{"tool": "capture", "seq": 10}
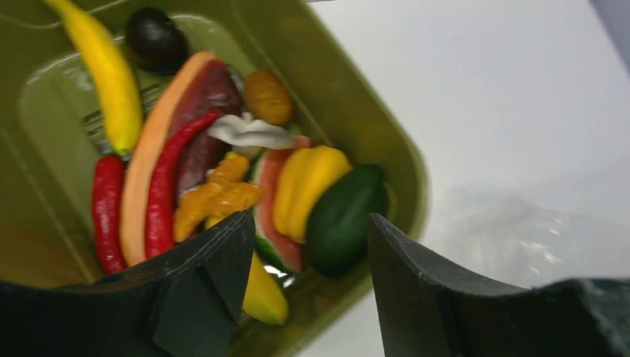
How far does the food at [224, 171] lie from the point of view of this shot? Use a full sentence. The food at [224, 171] sits 29.1 centimeters from the camera.
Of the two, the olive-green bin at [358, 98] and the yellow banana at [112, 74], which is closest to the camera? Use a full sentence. Of the olive-green bin at [358, 98] and the yellow banana at [112, 74], the one in front from the camera's view is the olive-green bin.
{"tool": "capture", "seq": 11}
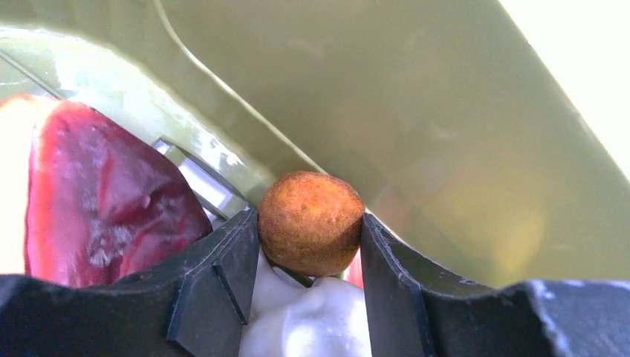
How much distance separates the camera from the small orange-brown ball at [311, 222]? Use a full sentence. The distance between the lens and the small orange-brown ball at [311, 222] is 12.6 centimeters.
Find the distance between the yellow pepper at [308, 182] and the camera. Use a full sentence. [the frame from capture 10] Measured from the camera, the yellow pepper at [308, 182] is 28.4 centimeters away.
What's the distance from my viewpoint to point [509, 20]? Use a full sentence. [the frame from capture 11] Point [509, 20] sits 7.5 centimeters from the camera.
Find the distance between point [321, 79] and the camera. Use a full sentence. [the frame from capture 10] Point [321, 79] appears at a camera distance of 29.3 centimeters.
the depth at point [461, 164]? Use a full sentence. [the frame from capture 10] Point [461, 164] sits 43.8 centimeters from the camera.
